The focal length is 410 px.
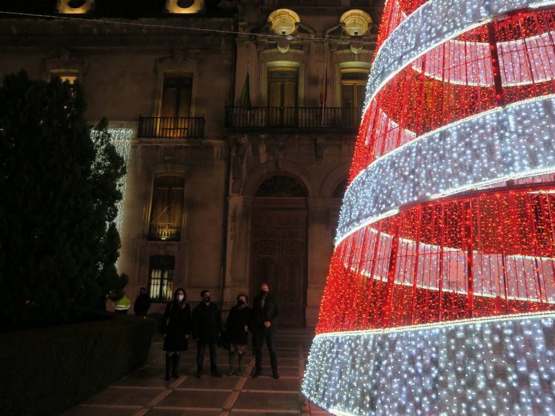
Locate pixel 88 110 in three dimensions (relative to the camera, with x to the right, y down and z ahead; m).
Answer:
(-7.04, -3.65, 15.47)

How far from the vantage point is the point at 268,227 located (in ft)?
46.1

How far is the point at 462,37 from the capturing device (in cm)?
455

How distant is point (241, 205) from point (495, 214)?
945cm

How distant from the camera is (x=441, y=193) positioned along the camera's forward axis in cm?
279

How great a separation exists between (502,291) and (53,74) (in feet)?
54.5

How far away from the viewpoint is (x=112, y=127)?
14.9 metres

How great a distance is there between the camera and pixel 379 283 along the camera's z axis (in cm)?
396

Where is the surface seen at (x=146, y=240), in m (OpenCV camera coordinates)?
(-4.41, 1.11, 13.94)

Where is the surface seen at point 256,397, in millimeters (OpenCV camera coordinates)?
(-289, 2582, 5579)

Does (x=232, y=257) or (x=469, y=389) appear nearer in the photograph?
(x=469, y=389)

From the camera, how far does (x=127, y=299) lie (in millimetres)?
11343

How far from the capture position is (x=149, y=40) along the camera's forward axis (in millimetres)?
15651

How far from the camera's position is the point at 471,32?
3.47 metres

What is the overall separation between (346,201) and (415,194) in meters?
1.05

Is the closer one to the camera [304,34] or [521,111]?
[521,111]

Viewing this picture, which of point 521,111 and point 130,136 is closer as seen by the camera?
point 521,111

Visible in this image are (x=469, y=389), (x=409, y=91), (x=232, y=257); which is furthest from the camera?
(x=232, y=257)

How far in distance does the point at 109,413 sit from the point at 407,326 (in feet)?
12.8

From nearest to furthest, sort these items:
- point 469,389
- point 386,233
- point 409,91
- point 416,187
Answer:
point 469,389 < point 416,187 < point 409,91 < point 386,233

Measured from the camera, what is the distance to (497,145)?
262cm

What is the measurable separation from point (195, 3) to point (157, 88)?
380 cm

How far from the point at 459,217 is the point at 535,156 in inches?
129
